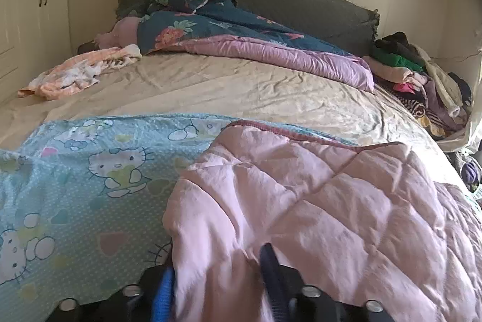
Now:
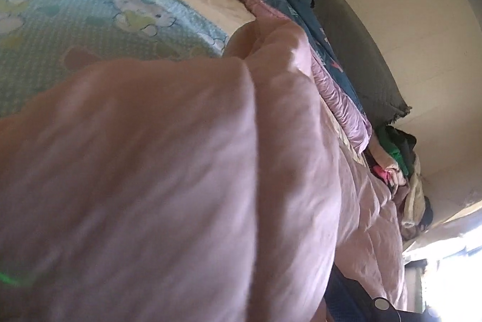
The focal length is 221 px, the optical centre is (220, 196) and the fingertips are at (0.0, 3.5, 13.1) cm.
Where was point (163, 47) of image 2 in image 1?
[153, 184]
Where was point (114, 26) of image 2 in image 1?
[111, 197]
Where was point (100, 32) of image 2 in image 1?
[107, 211]
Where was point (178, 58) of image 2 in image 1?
[170, 184]
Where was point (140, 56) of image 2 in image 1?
[145, 208]
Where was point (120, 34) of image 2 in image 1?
[120, 201]
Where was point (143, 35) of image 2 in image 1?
[134, 187]
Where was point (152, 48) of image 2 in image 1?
[147, 194]
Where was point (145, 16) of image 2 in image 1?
[123, 167]
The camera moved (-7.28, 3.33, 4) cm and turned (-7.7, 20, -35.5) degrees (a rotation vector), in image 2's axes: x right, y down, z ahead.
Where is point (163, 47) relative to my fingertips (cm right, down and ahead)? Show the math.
In image 1: (153, 184)
Lens distortion: too large to triangulate
Estimated depth: about 18.5 cm
Right of the camera: about -5.9 cm
Down from the camera: about -15.4 cm
From the fingertips = (right, down, depth) - fingertips = (-5.9, -15.4, 18.5) - (0.0, 3.5, 13.1) = (-5.9, -18.9, 5.4) cm
Between the fingers? no
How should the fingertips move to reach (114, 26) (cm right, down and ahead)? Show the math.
In image 1: (111, 197)
Lens distortion: too large to triangulate
Estimated depth: about 15.0 cm
Right of the camera: about -10.4 cm
Down from the camera: about -16.7 cm
From the fingertips = (right, down, depth) - fingertips = (-10.4, -16.7, 15.0) - (0.0, 3.5, 13.1) = (-10.4, -20.2, 1.9) cm
Between the fingers? no
